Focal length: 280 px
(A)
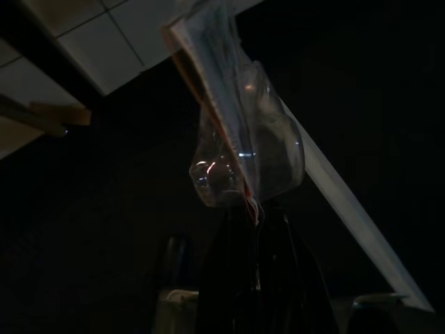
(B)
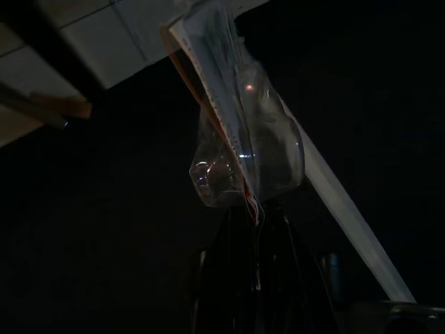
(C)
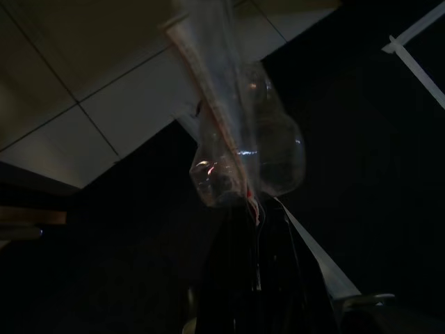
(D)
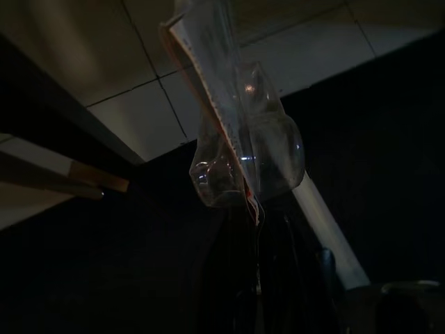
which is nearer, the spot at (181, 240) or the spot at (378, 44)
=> spot at (181, 240)
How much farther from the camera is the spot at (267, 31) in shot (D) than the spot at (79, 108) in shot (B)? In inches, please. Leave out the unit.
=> 6.5
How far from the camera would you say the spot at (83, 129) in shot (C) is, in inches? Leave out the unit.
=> 27.3
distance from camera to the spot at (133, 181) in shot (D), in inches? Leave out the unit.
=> 25.4
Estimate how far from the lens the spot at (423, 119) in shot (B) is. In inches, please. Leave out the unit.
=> 30.8
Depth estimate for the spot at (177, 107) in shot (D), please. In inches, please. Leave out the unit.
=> 27.2
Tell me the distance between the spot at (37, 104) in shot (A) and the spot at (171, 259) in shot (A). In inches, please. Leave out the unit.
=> 18.1
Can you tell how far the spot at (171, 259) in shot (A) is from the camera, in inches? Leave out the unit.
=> 24.1
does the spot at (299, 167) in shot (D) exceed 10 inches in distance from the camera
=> No.
